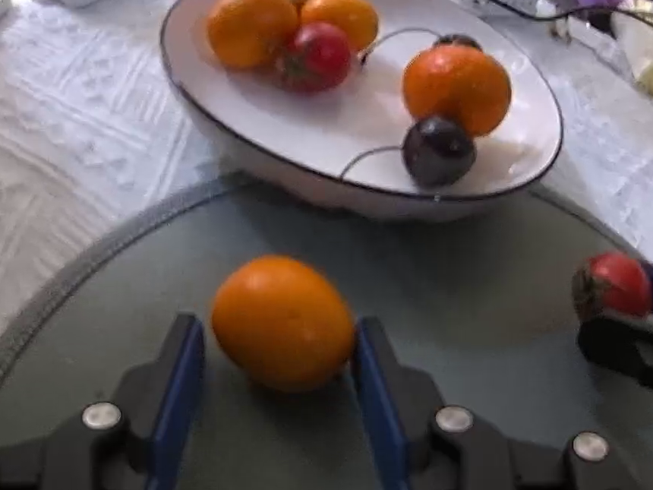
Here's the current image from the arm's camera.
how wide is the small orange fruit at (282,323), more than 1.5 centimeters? yes
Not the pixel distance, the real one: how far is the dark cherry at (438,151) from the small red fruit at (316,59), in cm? about 6.2 centimeters
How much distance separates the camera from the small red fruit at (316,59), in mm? about 177 millimeters
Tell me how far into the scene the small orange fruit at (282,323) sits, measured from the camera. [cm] about 10.5 centimeters
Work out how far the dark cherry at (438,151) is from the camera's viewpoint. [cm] about 14.9 centimeters
